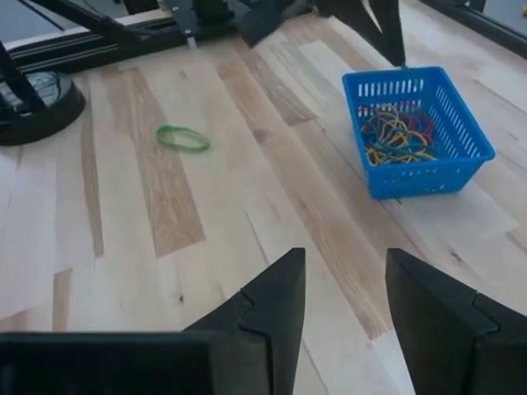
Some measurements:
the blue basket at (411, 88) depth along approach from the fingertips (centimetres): 33.2
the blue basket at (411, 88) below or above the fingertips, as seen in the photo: above
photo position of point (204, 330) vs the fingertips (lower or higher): lower
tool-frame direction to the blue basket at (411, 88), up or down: up
